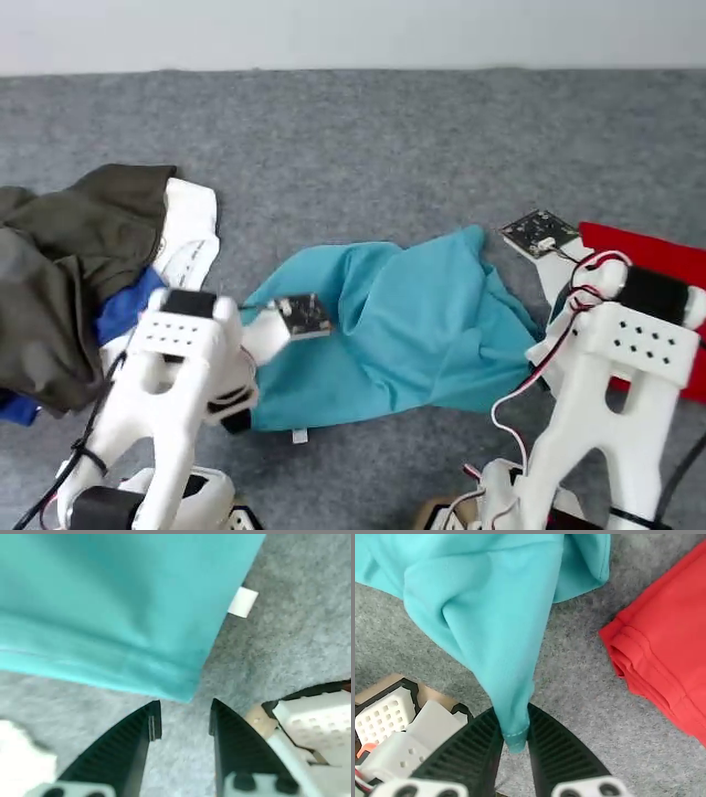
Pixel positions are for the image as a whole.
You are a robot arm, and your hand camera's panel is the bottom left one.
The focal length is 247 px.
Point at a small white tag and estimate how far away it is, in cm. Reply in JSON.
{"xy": [243, 602], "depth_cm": 13.1}
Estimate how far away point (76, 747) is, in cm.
16.5
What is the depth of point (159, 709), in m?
0.126
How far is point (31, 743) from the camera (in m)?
0.152
